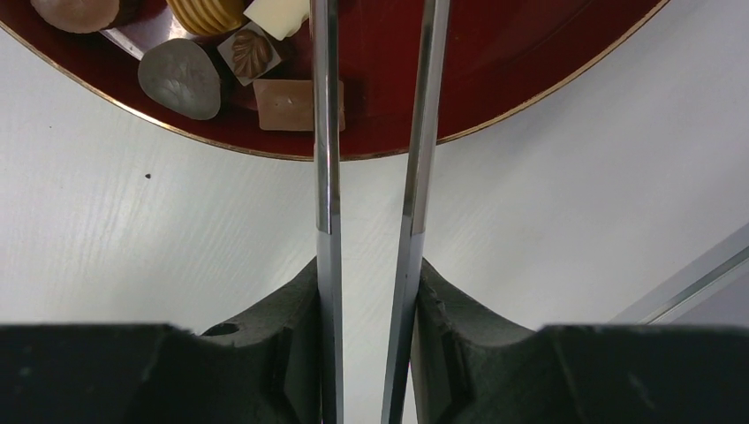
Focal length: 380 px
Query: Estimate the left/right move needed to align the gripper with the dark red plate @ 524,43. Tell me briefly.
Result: About 6.2 cm to the right, I think.
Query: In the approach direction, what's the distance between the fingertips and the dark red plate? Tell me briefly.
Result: Something like 6.7 cm.
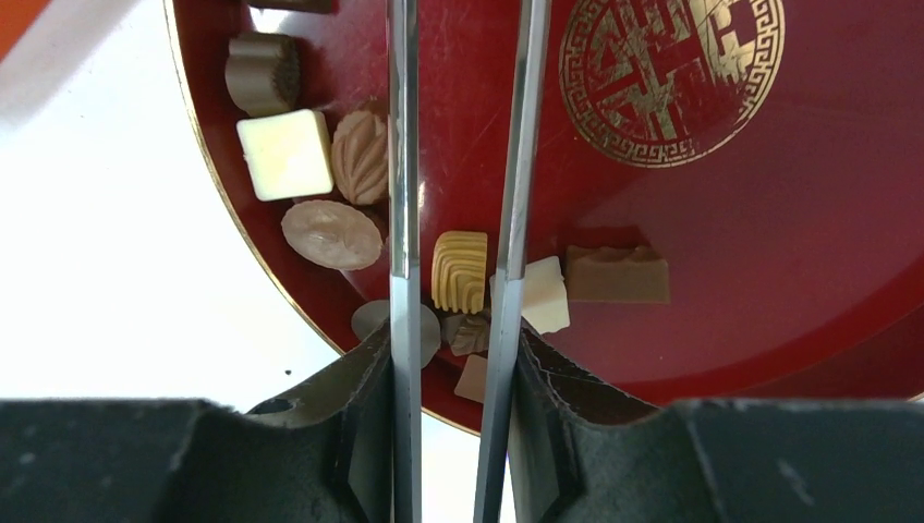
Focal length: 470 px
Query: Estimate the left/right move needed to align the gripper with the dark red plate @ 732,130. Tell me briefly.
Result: About 9.4 cm to the right, I think.
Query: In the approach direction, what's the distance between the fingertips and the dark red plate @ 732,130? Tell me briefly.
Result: Something like 5.4 cm.
